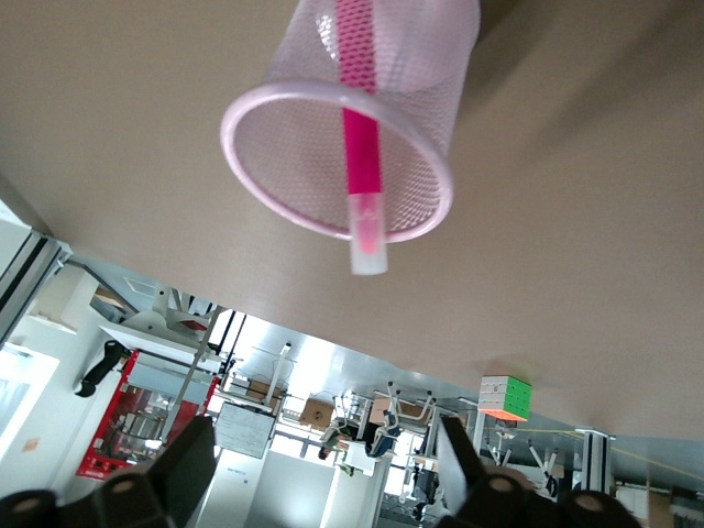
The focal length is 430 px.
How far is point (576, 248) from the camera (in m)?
0.33
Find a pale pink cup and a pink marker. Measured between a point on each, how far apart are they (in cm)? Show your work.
Pale pink cup: at (270, 165), depth ≈ 17.3 cm
Pink marker: at (358, 132), depth ≈ 15.6 cm
Difference across the image ≈ 3.7 cm
Depth difference = 17.3 - 15.6 = 1.7 cm
Distance = √(difference across the image² + depth difference²) = √(3.7² + 1.7²) = 4.1 cm
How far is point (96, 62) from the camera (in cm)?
27.1
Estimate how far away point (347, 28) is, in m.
0.13
